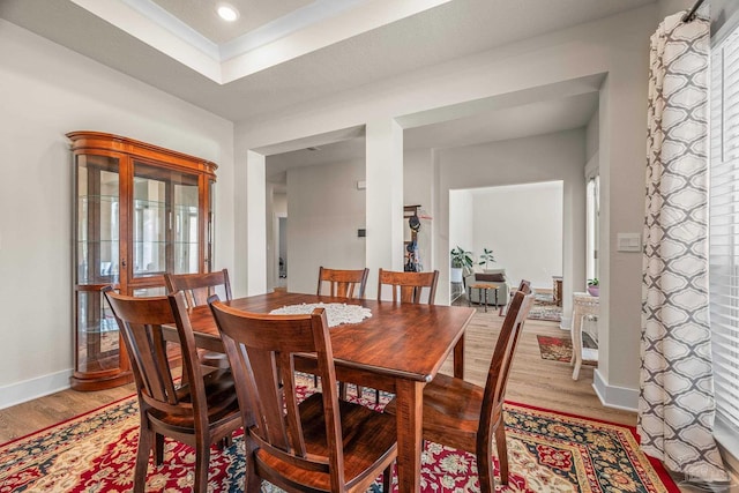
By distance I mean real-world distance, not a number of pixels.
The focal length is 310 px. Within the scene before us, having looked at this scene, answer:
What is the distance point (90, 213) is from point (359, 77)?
8.19 ft

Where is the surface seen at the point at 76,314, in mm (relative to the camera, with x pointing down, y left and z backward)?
(528, 2268, -2424)

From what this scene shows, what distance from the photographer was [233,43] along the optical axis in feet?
9.03

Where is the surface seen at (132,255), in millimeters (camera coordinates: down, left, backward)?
(75, 1937, -2555)

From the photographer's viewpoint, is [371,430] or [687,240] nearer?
[371,430]

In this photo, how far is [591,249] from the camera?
13.6 feet

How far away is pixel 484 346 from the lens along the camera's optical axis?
346cm

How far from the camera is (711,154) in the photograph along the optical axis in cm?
162

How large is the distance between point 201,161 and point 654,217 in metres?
3.52

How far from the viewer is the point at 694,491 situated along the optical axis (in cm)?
139

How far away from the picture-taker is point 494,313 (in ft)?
17.0

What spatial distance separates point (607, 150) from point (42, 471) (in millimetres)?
3766

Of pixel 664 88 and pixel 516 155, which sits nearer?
pixel 664 88

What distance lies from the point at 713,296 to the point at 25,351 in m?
4.30

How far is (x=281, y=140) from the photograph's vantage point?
3477 mm

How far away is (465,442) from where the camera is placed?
1.13m

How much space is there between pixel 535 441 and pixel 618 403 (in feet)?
2.76

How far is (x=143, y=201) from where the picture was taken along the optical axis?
2.77m

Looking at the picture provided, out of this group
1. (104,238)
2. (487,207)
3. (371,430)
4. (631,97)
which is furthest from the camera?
(487,207)

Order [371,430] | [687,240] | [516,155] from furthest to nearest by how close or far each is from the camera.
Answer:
[516,155] → [687,240] → [371,430]

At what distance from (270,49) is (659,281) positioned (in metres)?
3.17

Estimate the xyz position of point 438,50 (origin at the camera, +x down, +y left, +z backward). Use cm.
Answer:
(-154, -54, -246)
